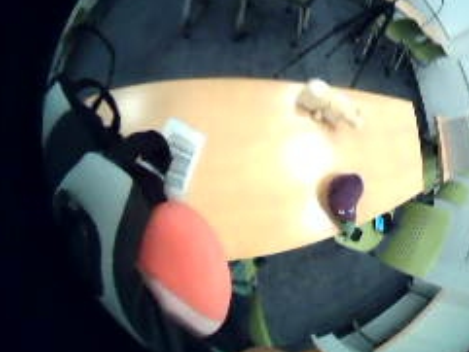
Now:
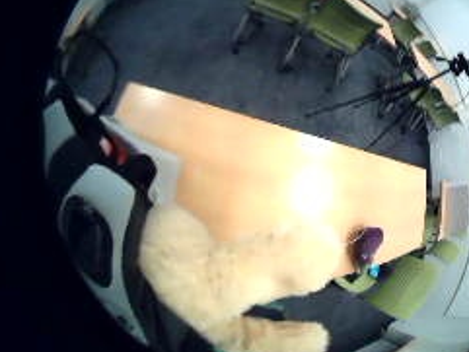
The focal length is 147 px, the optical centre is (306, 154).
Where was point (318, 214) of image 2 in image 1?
[266, 167]
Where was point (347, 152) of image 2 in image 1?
[292, 86]
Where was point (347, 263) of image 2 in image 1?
[328, 222]
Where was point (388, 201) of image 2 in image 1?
[366, 139]
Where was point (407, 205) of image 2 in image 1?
[396, 142]
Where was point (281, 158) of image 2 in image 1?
[206, 110]
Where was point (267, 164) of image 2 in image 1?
[192, 121]
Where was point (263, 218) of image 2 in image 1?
[200, 183]
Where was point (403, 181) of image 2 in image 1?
[384, 114]
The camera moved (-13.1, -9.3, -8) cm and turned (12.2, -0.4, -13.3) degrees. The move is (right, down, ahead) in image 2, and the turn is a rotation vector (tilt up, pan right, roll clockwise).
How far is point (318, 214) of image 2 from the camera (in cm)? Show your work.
In image 1: (266, 167)
Lens distortion: small
Corrected for the turn = (266, 167) rotated by (-12.2, 0.4, 13.3) degrees = (260, 189)
Parallax in x = 260 - 318 = -58 px
Pixels from centre = 260 - 306 = -46 px
Depth = (focal length * move right - pixels from centre * move ahead) / parallax = (147 * (-13.1) - (-46) * (-8)) / (-58) = (-1925.7 - 368) / (-58) = -2293.7 / (-58) = 39.5 cm
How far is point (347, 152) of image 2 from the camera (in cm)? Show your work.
In image 1: (292, 86)
Lens distortion: too large to triangulate
Depth by eye ≈ 46.0 cm
